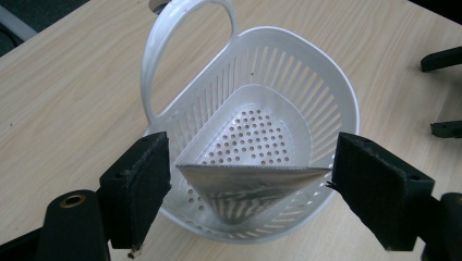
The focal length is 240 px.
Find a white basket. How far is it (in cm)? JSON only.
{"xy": [262, 111], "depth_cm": 26.8}
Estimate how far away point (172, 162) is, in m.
0.20
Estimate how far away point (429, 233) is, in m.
0.06
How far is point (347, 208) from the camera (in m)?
0.23
